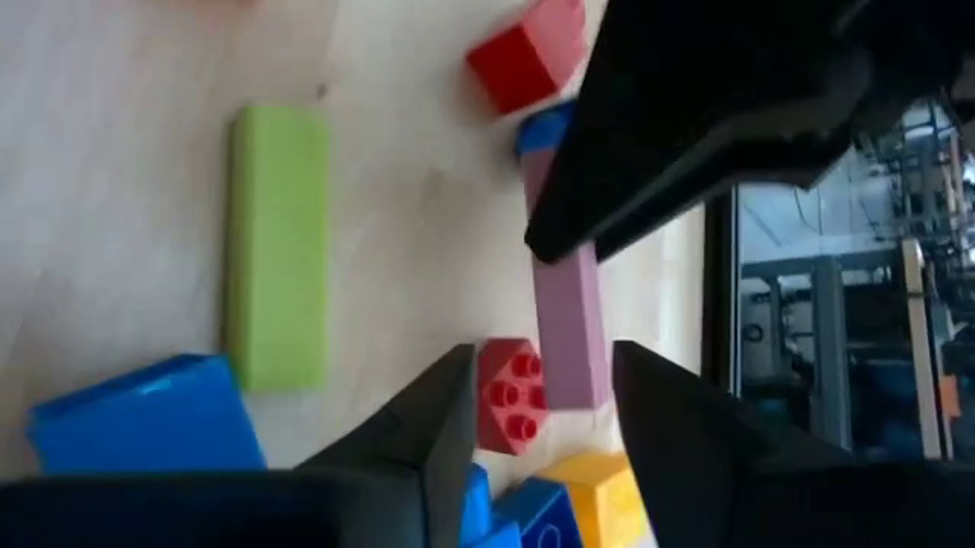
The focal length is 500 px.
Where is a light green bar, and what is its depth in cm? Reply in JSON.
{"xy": [278, 242], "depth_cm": 12.8}
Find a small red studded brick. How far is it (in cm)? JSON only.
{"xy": [511, 398], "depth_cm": 18.1}
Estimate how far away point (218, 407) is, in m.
0.10
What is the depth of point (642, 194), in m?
0.12
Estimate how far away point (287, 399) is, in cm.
14.1
